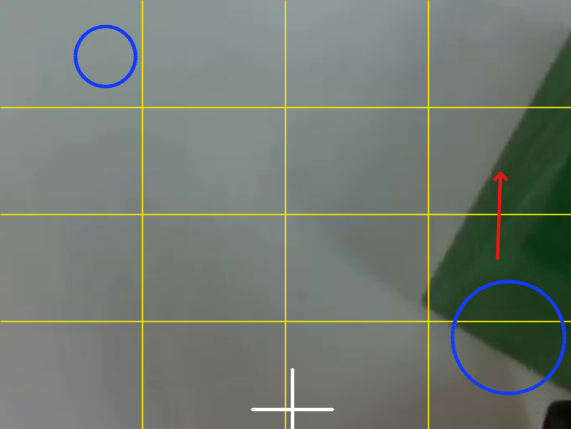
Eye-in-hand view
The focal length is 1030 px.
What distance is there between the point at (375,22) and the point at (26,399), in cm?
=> 7.8
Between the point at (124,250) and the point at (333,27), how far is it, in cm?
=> 4.8
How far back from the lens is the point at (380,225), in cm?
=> 15.7
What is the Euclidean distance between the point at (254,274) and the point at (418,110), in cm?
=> 3.6
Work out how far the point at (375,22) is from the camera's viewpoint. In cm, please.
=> 16.4
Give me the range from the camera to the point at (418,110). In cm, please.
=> 16.1
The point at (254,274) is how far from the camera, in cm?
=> 15.4
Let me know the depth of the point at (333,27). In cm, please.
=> 16.3
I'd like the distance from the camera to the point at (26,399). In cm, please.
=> 14.8
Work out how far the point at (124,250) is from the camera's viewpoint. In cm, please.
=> 15.4
